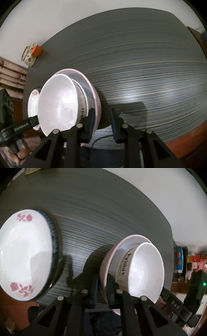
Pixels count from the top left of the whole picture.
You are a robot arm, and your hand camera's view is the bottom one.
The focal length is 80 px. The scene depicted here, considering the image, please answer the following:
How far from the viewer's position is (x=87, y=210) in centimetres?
16.9

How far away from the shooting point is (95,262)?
16.9 cm

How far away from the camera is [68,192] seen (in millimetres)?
147

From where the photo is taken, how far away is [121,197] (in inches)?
8.89

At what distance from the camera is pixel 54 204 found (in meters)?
0.133

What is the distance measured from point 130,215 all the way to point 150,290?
9.13 inches

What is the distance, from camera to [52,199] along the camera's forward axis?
130 millimetres

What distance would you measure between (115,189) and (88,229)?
20.8cm

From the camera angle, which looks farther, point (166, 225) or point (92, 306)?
point (166, 225)

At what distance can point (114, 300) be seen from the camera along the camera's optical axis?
7.0cm

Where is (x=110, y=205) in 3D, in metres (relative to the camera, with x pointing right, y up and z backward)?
(0.022, 0.148, -0.200)

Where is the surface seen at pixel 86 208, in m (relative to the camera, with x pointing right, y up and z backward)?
(-0.041, 0.115, -0.168)

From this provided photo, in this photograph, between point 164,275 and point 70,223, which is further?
point 164,275

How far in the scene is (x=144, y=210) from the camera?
11.21 inches

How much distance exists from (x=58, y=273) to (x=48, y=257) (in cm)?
3.4

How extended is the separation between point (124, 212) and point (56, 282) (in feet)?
0.865

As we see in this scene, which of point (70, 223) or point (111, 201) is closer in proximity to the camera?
point (70, 223)
